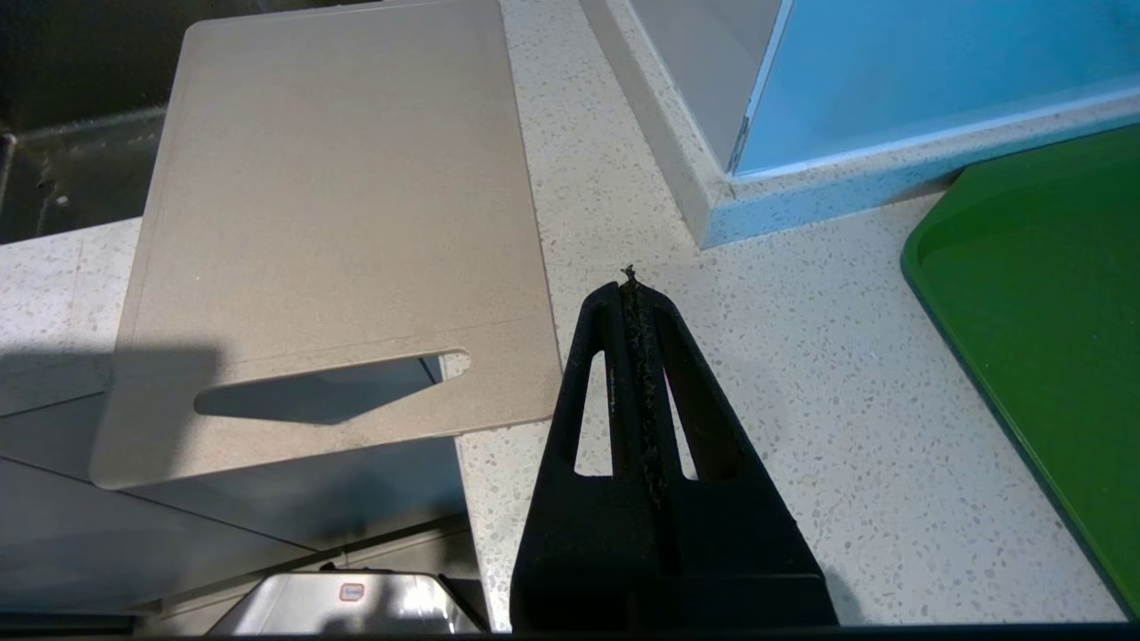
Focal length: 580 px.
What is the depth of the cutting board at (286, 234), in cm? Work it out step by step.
True span ≈ 24.4 cm
Edges: (135, 259), (529, 195)
Span in the image = sqrt((529 - 135)^2 + (259 - 195)^2) = 399 px
Distance from the camera = focal length * true span / span in the image = 580 * 24.4 / 399 = 35.5 cm
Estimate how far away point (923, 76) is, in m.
0.303
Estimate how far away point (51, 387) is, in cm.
31.4
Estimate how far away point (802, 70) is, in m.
0.277
